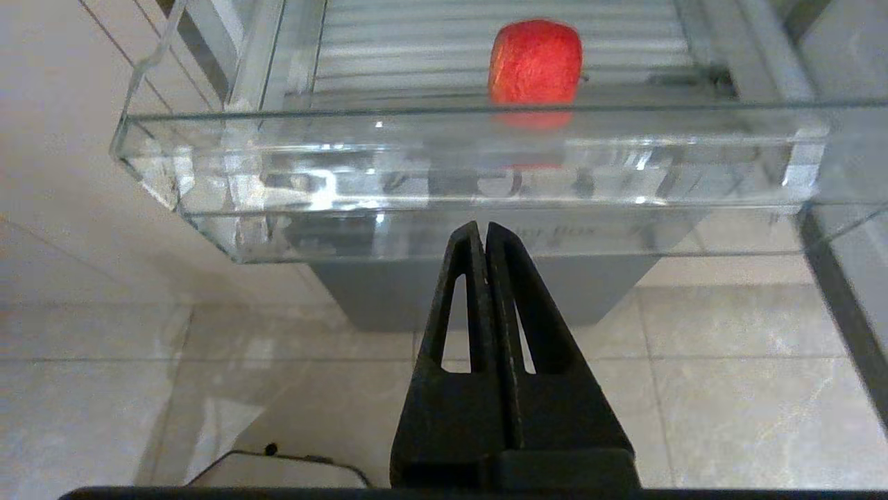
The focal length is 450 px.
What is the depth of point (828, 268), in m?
0.34
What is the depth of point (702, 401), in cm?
107.7
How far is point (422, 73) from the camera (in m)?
0.45
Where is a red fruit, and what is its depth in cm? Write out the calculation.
Location: (538, 46)
Edges: (491, 60), (581, 62)
Apparent size = sqrt((581 - 491)^2 + (62 - 60)^2) = 90 px
Physical size ≈ 6.7 cm
Depth = focal length * physical size / apparent size = 450 * 6.7 / 90 = 33.5 cm
